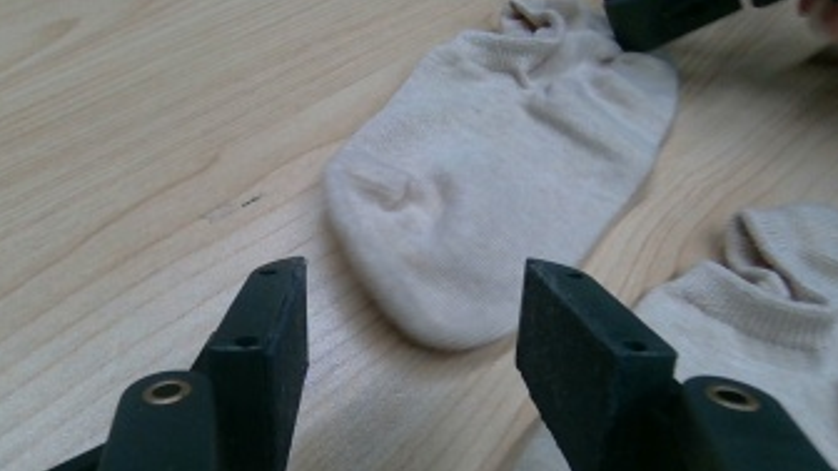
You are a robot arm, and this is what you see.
Question: How wide is the sock at (485, 178), so I know how far to open the claw (centimetres)?
Answer: 8.1 cm

